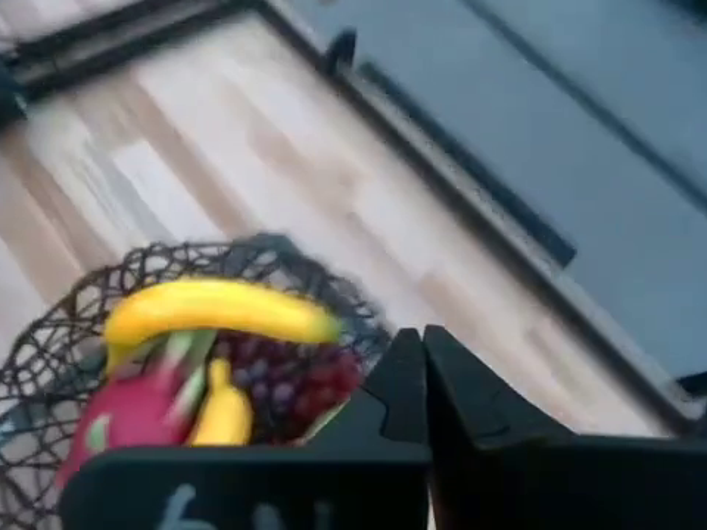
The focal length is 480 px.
Roughly how far is the surface at <327, 119> from the surface at <283, 84> in the actual scene? Answer in cm. Format: JSON -> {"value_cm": 7.6}
Depth estimate for the surface at <327, 119>, please. Answer in cm. Format: JSON -> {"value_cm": 59.3}
How far are the surface at <237, 440> and the surface at <432, 339> from each other? Answer in cm. Format: JSON -> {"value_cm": 28.6}
Determine whether the surface at <283, 84> is located at a distance greater than 50 centimeters from the camera. Format: JSON -> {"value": true}
Which one's nearer, the surface at <432, 339> or the surface at <226, 327>? Format: JSON -> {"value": "surface at <432, 339>"}
how much behind the surface at <237, 440> is the surface at <47, 451>
Answer in cm. Format: JSON -> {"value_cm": 6.4}
